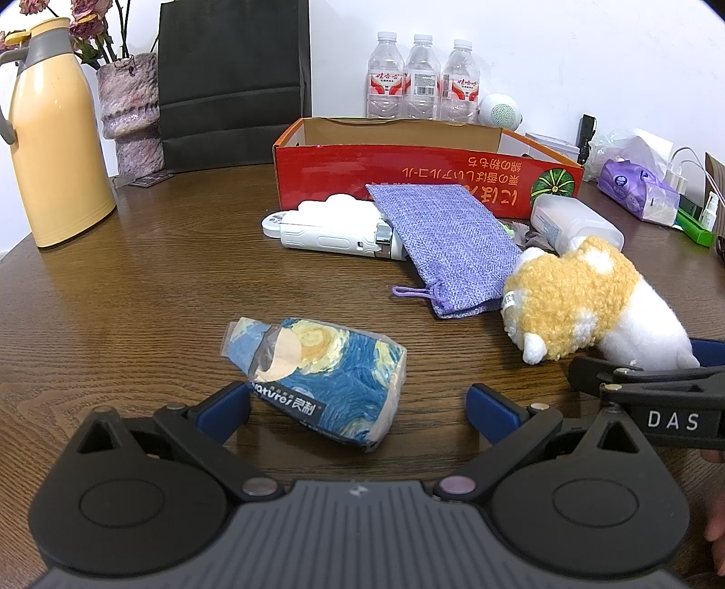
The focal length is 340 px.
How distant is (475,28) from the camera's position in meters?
0.446

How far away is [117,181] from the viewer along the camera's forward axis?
48.7 centimetres

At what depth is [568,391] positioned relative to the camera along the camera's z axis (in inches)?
6.27

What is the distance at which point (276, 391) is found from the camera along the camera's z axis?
139mm

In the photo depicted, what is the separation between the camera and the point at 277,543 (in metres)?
0.044

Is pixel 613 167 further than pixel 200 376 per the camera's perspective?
Yes

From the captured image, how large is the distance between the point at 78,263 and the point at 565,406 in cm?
44.2

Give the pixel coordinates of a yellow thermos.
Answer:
(59, 150)

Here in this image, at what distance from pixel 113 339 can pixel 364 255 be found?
0.196 meters

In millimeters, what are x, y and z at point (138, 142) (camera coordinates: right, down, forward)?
(-406, -297, 470)

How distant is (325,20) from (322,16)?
0.011m

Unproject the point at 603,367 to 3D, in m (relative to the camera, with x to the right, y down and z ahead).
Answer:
(0.121, 0.031, 0.135)

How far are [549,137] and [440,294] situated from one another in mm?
607

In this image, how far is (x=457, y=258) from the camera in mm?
219

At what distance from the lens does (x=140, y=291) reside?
0.229m

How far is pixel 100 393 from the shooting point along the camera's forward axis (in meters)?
0.151

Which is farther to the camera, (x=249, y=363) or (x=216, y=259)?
(x=216, y=259)

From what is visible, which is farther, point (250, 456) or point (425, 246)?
point (425, 246)
